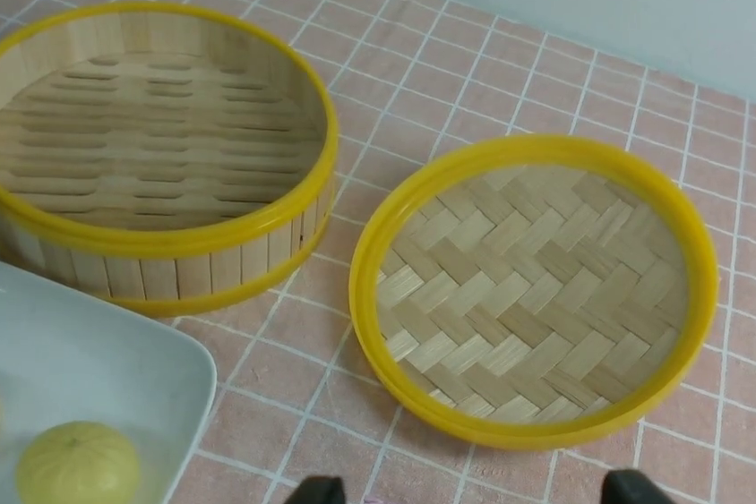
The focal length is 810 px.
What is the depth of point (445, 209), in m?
0.55
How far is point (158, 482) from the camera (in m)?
0.42
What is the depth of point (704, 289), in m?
0.48
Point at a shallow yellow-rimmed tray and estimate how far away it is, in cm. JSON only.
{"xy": [535, 267], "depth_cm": 53.5}
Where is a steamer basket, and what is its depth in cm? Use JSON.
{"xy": [149, 126], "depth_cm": 55.4}
